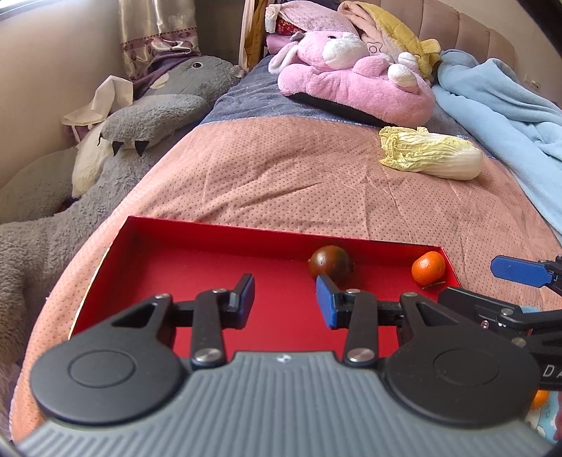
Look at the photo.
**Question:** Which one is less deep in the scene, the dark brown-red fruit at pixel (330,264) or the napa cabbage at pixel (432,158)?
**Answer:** the dark brown-red fruit

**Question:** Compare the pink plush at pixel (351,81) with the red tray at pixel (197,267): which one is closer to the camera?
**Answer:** the red tray

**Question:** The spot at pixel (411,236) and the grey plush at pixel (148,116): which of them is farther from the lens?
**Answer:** the grey plush at pixel (148,116)

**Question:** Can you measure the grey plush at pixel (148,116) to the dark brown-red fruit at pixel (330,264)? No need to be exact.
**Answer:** 26 inches

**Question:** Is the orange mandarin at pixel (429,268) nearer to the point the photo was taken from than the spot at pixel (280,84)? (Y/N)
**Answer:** Y

